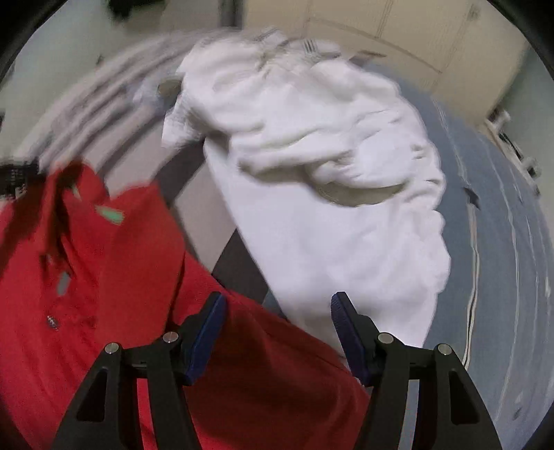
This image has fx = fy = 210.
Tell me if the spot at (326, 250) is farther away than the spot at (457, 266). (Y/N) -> N.
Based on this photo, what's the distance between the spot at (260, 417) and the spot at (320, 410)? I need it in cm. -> 3.7
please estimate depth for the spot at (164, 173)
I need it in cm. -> 17.4
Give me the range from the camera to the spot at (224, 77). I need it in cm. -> 14.4
